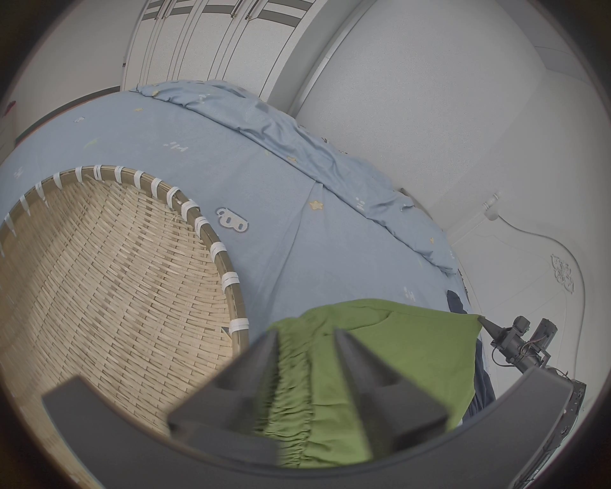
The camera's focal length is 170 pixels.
1. How far back from the lens is the spot at [420, 166] (centimetres)? Format: JSON
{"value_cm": 119.7}
2. Let me know whether the spot at [211, 114] is farther from the camera than 20cm. Format: JSON
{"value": true}
3. Tell me how far into the scene the spot at [212, 316] sits, measured from the camera. Report lengths in centimetres. Format: JSON
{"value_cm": 13.3}
4. Can you tell if the spot at [354, 271] is closer to the camera than the spot at [443, 206]? Format: JSON
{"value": true}
